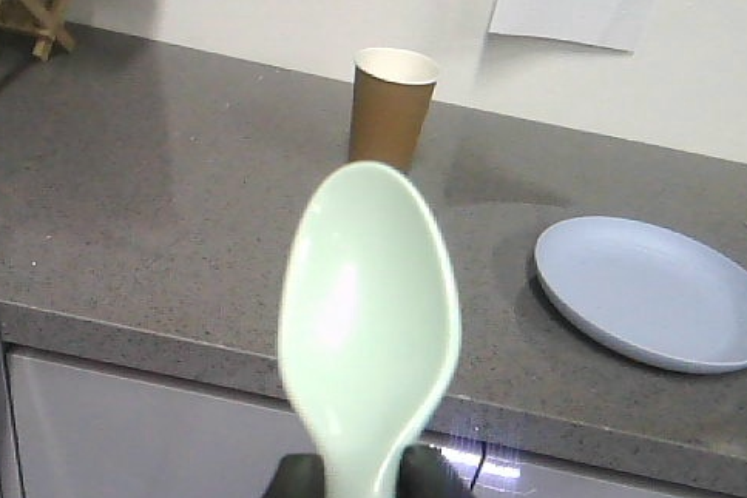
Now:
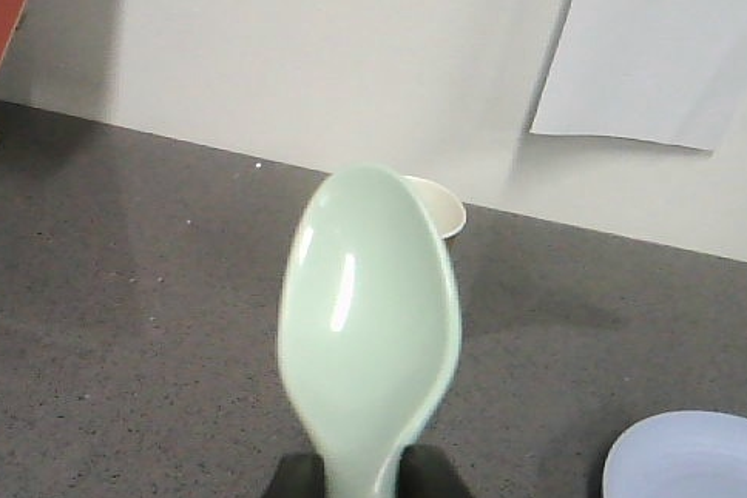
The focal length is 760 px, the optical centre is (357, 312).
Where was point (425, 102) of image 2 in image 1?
[408, 16]
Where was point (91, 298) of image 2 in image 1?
[164, 146]
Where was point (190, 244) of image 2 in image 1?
[230, 118]
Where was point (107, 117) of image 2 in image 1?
[154, 35]
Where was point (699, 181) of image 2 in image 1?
[623, 78]
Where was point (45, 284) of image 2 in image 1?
[129, 137]
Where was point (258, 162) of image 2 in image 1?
[276, 69]
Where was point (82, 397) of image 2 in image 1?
[169, 199]
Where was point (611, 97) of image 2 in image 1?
[551, 6]
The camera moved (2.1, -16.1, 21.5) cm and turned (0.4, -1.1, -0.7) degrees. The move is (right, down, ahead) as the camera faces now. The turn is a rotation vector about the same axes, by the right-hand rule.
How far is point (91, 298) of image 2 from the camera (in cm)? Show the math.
Same point in image 1: (164, 146)
Lens distortion: small
Corrected for the turn = (164, 146) rotated by (-0.4, 1.1, 0.7) degrees = (182, 150)
Shift in y = 150 - 298 = -148 px
Pixels from centre = 150 - 312 = -162 px
Depth = (focal length · move down - pixels from centre · move ahead) / shift = (760 · (-16.1) - (-162) · 21.5) / (-148) = (-12236 - (-3483)) / (-148) = -8753 / (-148) = 59.1 cm
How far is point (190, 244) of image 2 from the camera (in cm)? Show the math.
Same point in image 1: (230, 118)
Lens distortion: small
Corrected for the turn = (230, 118) rotated by (-0.4, 1.1, 0.7) degrees = (247, 123)
Shift in y = 123 - 244 = -121 px
Pixels from centre = 123 - 312 = -189 px
Depth = (focal length · move down - pixels from centre · move ahead) / shift = (760 · (-16.1) - (-189) · 21.5) / (-121) = (-12236 - (-4063.5)) / (-121) = -8172.5 / (-121) = 67.5 cm
